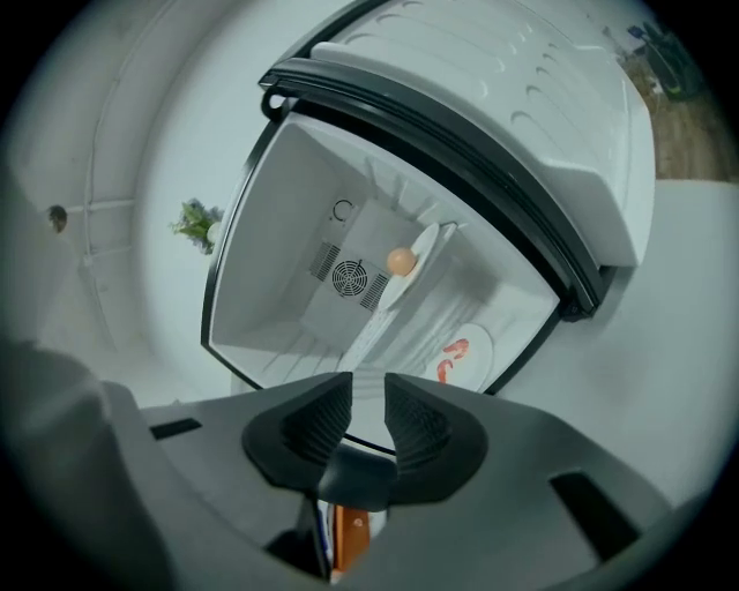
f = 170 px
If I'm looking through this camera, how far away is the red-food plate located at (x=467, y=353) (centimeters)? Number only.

27.0

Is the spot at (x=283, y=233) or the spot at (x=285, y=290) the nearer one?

spot at (x=283, y=233)

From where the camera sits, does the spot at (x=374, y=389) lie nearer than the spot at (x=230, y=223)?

No

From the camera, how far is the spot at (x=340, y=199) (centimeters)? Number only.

35.9

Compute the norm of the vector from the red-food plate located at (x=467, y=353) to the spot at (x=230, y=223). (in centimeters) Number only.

41.3

